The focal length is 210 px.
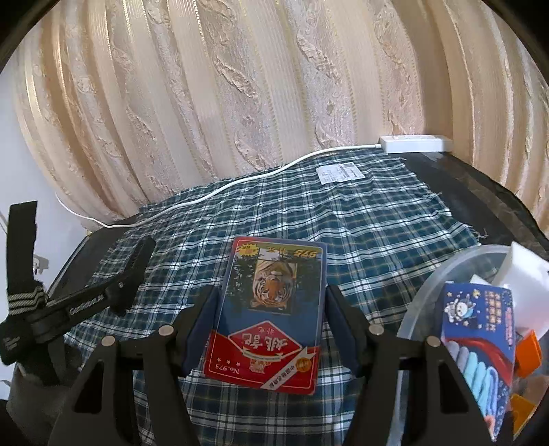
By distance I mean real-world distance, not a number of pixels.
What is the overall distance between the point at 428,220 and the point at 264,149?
0.348m

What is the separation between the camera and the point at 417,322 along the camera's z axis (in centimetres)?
10.4

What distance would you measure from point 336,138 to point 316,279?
39.2 cm

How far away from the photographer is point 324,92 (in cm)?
32.9

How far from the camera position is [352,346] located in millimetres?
69

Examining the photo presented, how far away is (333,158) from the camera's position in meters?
0.412

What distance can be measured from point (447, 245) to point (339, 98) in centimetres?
33.4

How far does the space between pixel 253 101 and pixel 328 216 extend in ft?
0.920

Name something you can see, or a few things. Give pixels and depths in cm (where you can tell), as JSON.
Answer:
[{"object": "blue carton", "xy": [481, 343]}, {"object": "cream curtain", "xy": [240, 86], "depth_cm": 33.5}, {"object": "white label", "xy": [339, 171], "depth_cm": 36.4}, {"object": "clear plastic tub", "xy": [428, 292]}, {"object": "cloth", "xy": [377, 233], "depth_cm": 21.8}, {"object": "white power strip", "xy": [415, 143], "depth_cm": 34.8}]

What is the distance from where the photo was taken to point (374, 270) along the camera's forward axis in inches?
7.22

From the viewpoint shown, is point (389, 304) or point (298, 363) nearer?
point (298, 363)

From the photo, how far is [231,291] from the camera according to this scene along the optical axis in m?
0.112

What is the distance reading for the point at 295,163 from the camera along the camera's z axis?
1.419ft

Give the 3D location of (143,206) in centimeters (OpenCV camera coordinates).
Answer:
(-36.1, -8.0, 51.8)

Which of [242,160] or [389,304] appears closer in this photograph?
[389,304]

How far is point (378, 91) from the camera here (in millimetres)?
319

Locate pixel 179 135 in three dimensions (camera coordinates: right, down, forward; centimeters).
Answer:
(-19.8, -21.4, 38.9)

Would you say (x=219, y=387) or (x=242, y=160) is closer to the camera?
(x=219, y=387)
